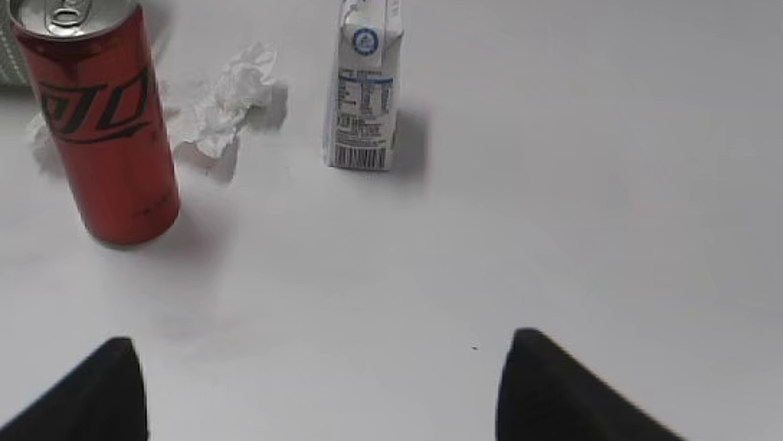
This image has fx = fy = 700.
The end effector points straight at the red can at pixel (77, 15) after shifting 3.9 in left and 1.5 in up.
